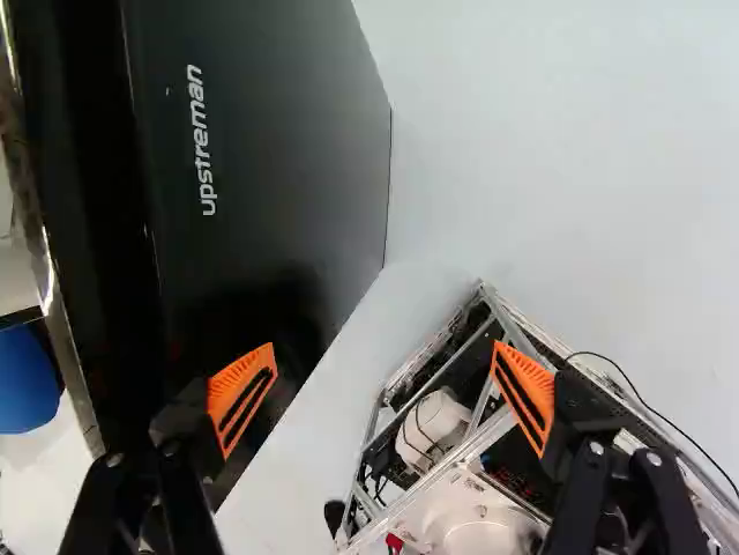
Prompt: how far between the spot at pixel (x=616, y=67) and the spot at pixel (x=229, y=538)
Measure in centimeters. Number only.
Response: 237.1

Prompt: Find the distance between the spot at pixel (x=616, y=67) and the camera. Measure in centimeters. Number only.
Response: 67.1

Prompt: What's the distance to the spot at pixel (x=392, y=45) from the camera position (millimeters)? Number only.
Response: 733

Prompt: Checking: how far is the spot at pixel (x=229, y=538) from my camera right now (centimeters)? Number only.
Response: 136.1

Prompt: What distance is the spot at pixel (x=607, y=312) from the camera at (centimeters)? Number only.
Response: 82.8

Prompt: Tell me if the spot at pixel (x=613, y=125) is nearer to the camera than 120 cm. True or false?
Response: true

